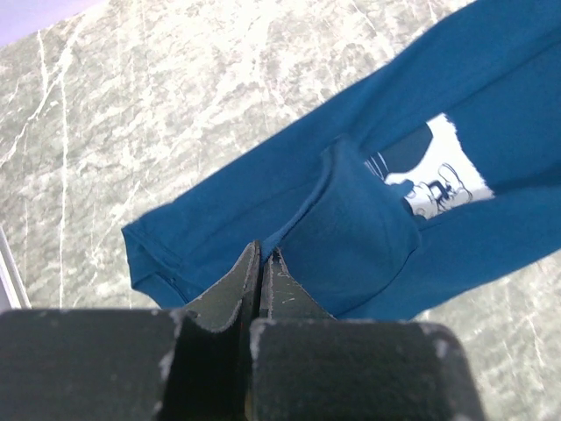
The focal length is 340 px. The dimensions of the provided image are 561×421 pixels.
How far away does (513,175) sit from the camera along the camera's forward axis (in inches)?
13.85

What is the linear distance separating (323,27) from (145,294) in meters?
0.346

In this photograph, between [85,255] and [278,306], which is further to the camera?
[85,255]

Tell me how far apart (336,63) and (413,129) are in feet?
0.359

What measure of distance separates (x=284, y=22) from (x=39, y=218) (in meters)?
0.344

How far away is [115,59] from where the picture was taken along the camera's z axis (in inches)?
14.99

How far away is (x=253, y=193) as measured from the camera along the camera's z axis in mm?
355

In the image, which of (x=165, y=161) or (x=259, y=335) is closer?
(x=259, y=335)

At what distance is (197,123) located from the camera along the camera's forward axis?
37.2 centimetres

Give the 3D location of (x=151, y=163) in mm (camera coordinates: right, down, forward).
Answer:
(-138, -53, 370)

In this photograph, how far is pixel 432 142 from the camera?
35.8cm

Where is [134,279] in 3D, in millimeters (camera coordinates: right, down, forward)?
(-150, 69, 353)

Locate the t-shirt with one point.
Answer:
(351, 237)

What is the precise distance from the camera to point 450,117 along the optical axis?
35.9 cm

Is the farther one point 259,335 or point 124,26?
point 124,26

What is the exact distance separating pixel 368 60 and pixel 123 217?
1.032 ft

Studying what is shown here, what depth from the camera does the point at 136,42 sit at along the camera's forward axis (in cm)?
38.1

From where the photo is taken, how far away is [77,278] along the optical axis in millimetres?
363
